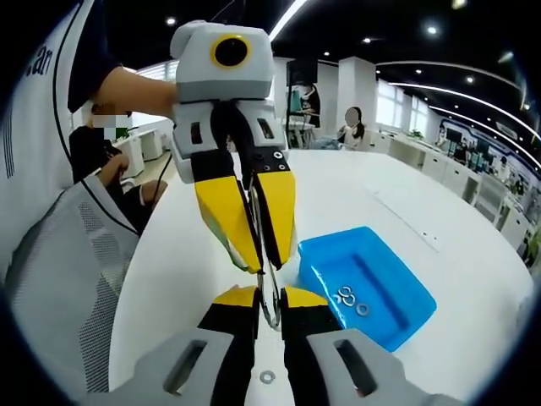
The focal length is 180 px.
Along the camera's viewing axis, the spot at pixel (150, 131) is 293.5 cm out.
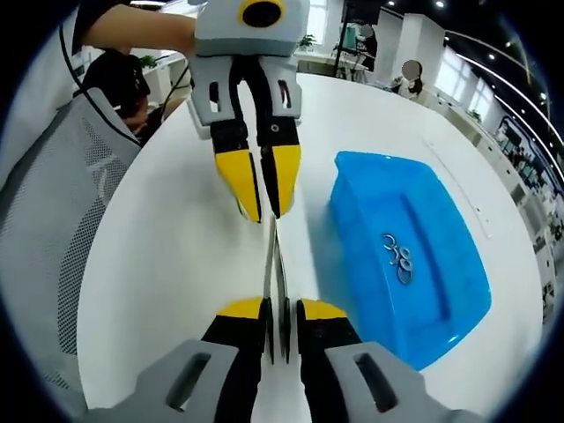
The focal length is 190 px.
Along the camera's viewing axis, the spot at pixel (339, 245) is 15.4 cm out.
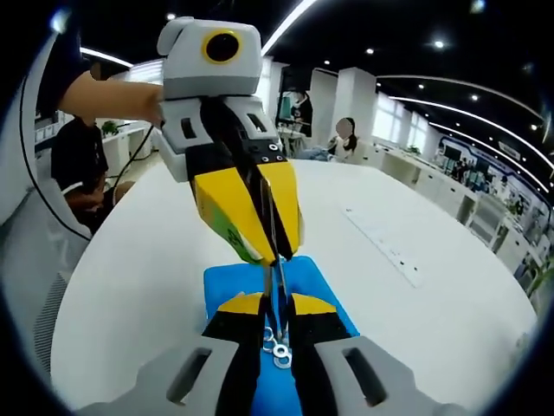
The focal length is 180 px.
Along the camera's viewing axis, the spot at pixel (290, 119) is 171.9 cm out.
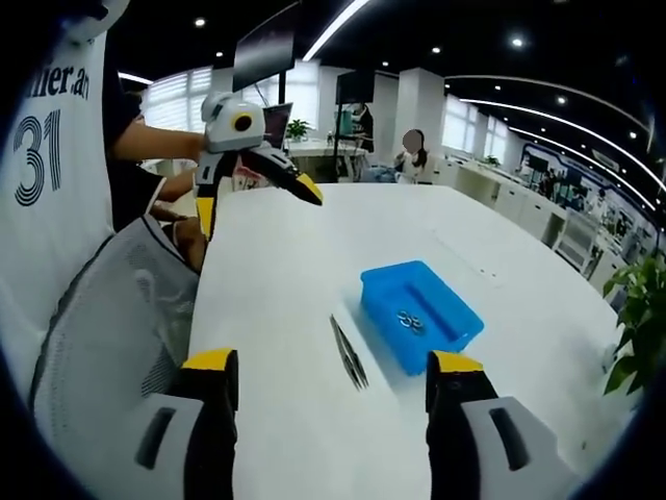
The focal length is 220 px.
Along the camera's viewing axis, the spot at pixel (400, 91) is 343.5 cm out.
